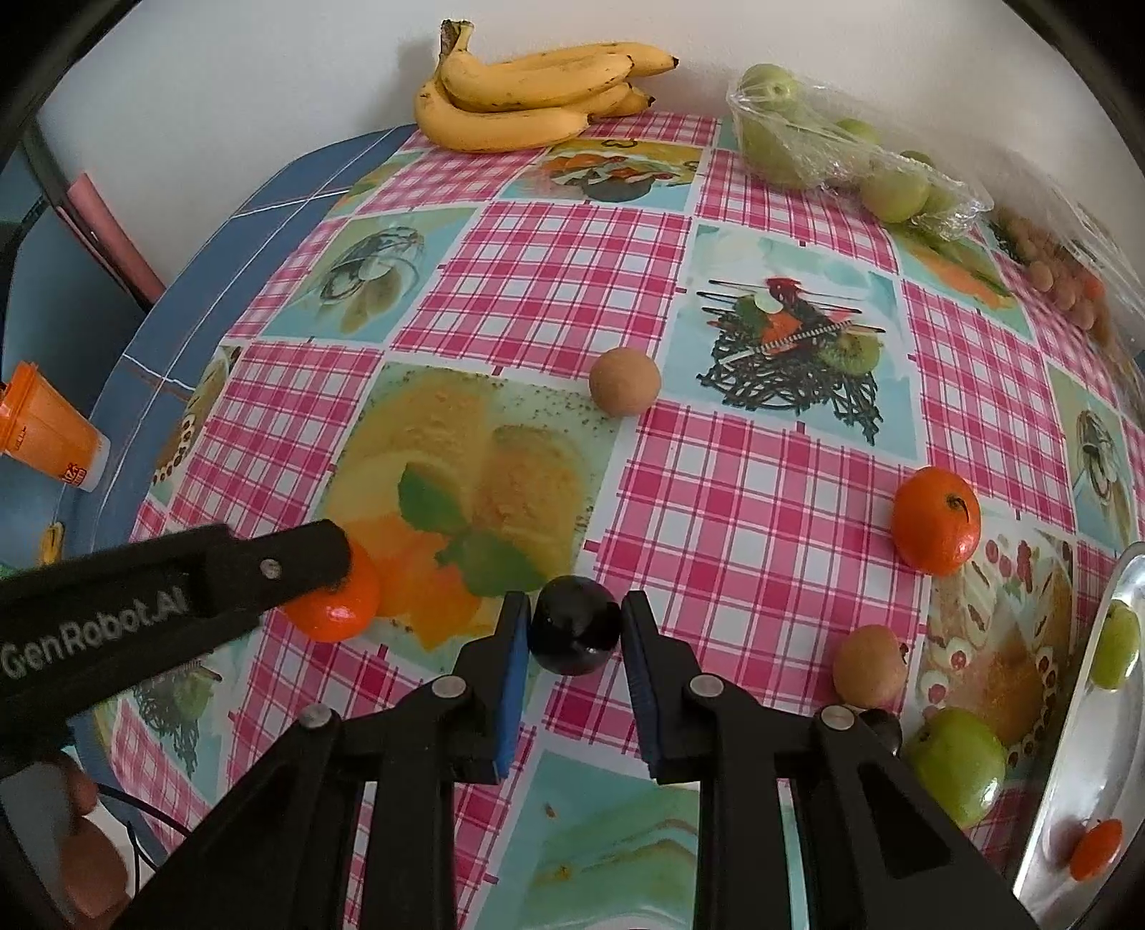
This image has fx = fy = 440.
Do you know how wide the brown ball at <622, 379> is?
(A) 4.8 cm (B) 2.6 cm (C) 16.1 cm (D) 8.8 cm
B
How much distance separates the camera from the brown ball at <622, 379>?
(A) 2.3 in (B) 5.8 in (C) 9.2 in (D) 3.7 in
B
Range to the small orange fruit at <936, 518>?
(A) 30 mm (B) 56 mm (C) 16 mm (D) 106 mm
D
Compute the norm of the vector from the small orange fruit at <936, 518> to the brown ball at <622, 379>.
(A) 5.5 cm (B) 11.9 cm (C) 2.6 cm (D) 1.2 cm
B
